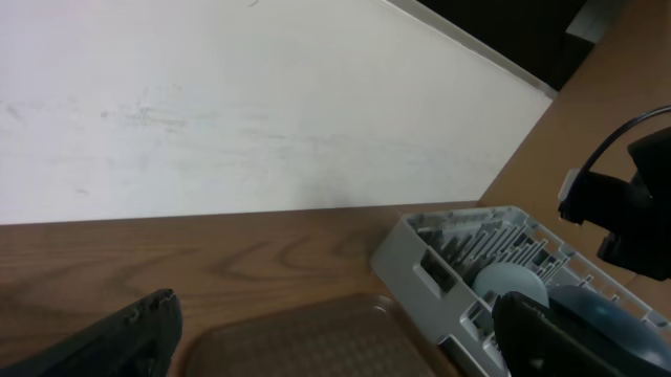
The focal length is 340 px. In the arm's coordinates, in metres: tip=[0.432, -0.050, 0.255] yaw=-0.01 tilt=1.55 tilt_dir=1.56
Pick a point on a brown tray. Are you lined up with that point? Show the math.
Brown tray: pixel (348, 336)
Going straight down, the gripper lands: below the image
Gap right in the image ≈ 0.129 m
Gap up in the image ≈ 0.227 m
Image right, in the arm's axes = (cos(yaw), sin(yaw)) = (cos(-0.01), sin(-0.01)) = (1.000, -0.010)
Image up, in the arm's axes = (-sin(yaw), cos(yaw)) = (0.010, 1.000)
Move = gap right × image right + gap up × image up = 0.129 × (1.000, -0.010) + 0.227 × (0.010, 1.000) = (0.131, 0.226) m
New position = tip + move = (0.432, -0.050) + (0.131, 0.226) = (0.563, 0.176) m
Distance to move = √(0.131² + 0.226²) = 0.261 m
Lined up (within 0.02 m)? 0.261 ≥ 0.02, so no
